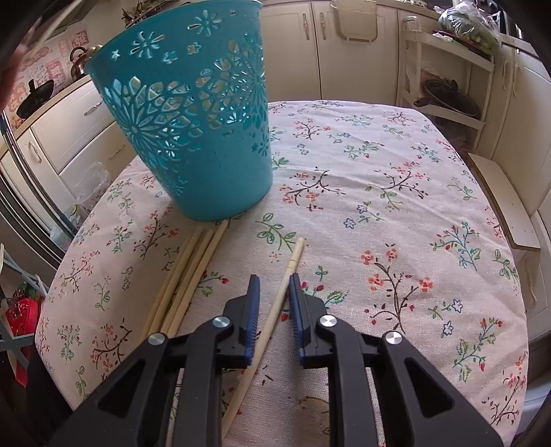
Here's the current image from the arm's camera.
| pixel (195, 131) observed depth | 11.1 centimeters |
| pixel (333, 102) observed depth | 30.9 centimeters |
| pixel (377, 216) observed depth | 15.6 centimeters |
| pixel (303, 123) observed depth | 27.2 centimeters |
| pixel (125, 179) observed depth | 26.3 centimeters |
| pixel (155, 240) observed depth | 17.7 centimeters |
